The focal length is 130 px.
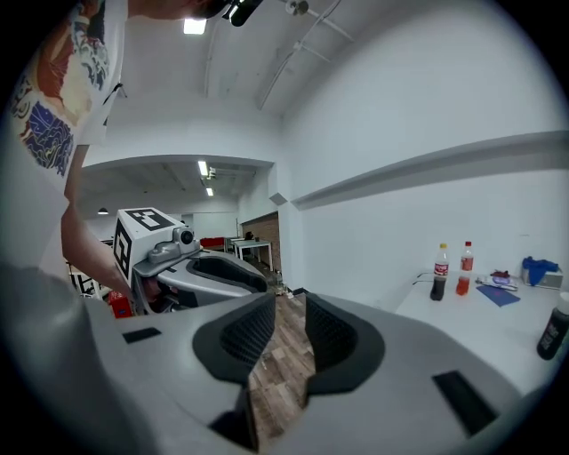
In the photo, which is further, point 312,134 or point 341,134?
point 312,134

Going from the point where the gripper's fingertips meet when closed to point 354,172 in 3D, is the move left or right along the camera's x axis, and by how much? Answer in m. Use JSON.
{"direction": "right", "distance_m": 0.595}

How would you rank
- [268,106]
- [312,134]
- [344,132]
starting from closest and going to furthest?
[344,132] < [312,134] < [268,106]

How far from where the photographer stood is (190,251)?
15.7cm

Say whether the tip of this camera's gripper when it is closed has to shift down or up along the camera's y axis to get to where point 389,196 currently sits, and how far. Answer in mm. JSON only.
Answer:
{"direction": "up", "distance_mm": 304}

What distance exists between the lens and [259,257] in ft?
14.340

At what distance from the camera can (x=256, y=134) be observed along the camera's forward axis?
1.911m

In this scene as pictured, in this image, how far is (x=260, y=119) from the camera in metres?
1.936

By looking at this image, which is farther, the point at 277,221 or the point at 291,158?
the point at 277,221

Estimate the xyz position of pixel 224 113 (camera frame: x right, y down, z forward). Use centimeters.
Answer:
(-99.5, -185.9, 167.3)

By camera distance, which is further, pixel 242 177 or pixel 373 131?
pixel 242 177

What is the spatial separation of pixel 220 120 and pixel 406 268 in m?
2.925

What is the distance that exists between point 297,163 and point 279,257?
2.007 metres

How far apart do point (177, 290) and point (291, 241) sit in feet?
6.441

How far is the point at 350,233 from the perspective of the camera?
4.254 feet

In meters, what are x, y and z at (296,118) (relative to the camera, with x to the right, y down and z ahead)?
(0.159, -1.664, 1.712)

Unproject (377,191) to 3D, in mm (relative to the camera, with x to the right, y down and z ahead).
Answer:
(785, -314, 1007)

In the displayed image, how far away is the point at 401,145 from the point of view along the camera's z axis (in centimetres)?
66.0

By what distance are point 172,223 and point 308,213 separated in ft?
5.991

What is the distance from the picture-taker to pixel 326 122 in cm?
122.2

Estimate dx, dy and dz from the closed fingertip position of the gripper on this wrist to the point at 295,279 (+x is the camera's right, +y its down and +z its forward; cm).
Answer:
(16.1, 77.7, 197.2)

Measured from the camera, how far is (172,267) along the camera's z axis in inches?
4.63

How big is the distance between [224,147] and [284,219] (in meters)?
1.467

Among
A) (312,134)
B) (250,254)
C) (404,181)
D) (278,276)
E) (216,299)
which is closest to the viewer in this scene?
(216,299)

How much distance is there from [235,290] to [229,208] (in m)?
6.559

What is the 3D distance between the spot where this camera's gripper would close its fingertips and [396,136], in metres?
1.190

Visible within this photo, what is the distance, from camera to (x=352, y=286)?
1.278 metres
